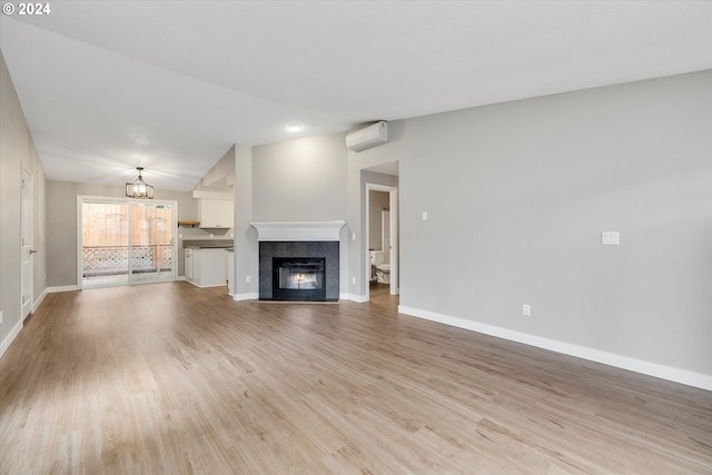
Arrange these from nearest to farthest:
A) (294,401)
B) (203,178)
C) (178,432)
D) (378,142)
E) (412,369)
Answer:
(178,432) < (294,401) < (412,369) < (378,142) < (203,178)

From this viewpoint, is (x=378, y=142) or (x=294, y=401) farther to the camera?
(x=378, y=142)

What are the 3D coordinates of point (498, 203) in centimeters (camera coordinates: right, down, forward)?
(164, -40, 348)

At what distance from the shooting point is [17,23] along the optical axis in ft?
7.43

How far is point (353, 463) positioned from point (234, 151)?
5.26 m

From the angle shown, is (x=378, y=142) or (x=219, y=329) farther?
(x=378, y=142)

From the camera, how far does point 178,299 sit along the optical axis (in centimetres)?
550

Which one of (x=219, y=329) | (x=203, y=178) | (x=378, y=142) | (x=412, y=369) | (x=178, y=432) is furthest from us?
(x=203, y=178)

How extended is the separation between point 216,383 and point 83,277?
725 centimetres

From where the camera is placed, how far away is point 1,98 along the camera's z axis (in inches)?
109

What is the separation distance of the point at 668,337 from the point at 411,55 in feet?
10.5

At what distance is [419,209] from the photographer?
13.9 ft

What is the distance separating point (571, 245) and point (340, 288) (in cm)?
344

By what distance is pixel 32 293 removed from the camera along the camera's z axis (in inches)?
186

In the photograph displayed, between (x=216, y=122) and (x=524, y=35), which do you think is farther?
(x=216, y=122)

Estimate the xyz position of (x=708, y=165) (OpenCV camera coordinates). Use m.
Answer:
(2.78, -0.57, 2.39)

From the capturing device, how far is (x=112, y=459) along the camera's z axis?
5.22 feet

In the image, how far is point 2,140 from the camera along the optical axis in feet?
9.48

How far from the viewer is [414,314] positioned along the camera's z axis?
14.1 feet

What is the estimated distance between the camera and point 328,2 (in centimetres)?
197

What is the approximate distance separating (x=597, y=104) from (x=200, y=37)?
3.53 m

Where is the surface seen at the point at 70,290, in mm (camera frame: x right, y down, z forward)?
(-6154, 1152, 6527)

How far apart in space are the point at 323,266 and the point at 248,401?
126 inches
